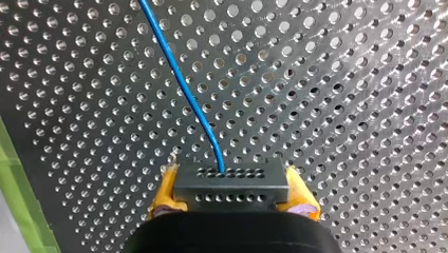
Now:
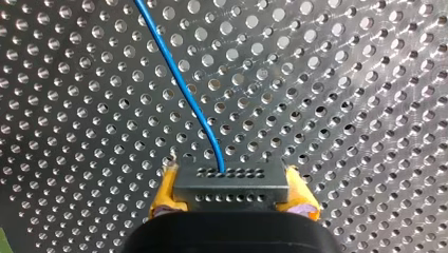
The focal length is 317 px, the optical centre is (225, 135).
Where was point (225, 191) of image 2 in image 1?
on the gripper
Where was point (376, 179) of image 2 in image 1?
[383, 171]
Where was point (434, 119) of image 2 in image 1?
[437, 121]
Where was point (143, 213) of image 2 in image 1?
hidden
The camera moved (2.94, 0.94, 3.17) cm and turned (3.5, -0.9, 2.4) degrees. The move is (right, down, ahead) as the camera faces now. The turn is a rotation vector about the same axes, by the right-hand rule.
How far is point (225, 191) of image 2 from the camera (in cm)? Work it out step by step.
Match in image 1: it moves with the camera, so can't triangulate
Estimated depth ≈ 11.2 cm
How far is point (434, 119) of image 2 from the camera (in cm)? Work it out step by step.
Match in image 1: (437, 121)
Lens distortion: small
Without the rotation = (437, 121) rotated by (-3.5, 0.9, -2.4) degrees = (444, 131)
Parallax in y = 131 - 119 = 12 px
Pixels from centre = 131 - 135 = -4 px
Depth = (focal length * move down - pixels from centre * move ahead) / parallax = (317 * 0.94 - (-4) * 3.17) / 12 = (297.98 - (-12.68)) / 12 = 310.66 / 12 = 25.9 cm
